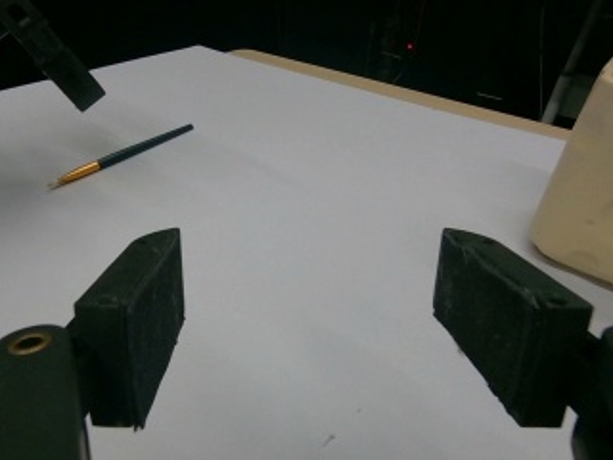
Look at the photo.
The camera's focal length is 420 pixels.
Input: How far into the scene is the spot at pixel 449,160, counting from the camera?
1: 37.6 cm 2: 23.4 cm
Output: 1: 37.6 cm
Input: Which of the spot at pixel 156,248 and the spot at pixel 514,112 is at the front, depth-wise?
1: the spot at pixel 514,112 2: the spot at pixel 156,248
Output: 2: the spot at pixel 156,248
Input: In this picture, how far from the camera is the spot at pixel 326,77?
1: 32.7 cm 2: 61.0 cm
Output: 2: 61.0 cm
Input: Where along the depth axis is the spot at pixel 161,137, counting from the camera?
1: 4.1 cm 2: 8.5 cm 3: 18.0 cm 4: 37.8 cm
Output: 4: 37.8 cm
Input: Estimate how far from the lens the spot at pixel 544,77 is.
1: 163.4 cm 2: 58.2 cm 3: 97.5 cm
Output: 1: 163.4 cm
